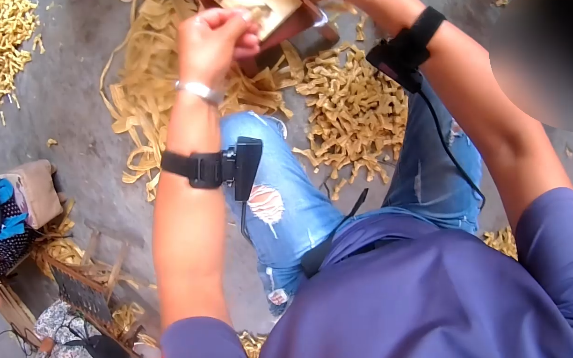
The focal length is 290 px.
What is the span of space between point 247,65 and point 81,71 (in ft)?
2.30

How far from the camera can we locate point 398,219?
40.0cm

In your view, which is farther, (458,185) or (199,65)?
(458,185)

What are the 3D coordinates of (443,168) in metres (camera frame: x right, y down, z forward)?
(0.221, -0.013, 0.361)

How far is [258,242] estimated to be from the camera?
422 millimetres

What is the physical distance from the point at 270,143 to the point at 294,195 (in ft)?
0.26

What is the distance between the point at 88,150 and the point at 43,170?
0.24 meters

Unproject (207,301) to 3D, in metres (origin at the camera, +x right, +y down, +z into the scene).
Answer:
(-0.083, 0.133, 0.281)

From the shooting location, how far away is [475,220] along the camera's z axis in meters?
0.41

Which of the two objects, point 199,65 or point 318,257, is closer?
point 199,65

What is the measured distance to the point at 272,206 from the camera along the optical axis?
371 mm

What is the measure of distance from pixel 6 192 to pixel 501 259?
141.1 centimetres

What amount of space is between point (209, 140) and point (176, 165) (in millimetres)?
43

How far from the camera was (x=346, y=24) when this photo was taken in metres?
0.68

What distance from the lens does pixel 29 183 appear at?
0.81 metres

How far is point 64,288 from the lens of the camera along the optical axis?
880 millimetres

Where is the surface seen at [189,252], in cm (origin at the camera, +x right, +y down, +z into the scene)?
(-9.7, 7.6, 27.3)

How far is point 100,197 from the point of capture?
3.381 ft

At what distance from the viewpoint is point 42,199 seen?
0.87 metres

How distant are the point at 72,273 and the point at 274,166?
963mm
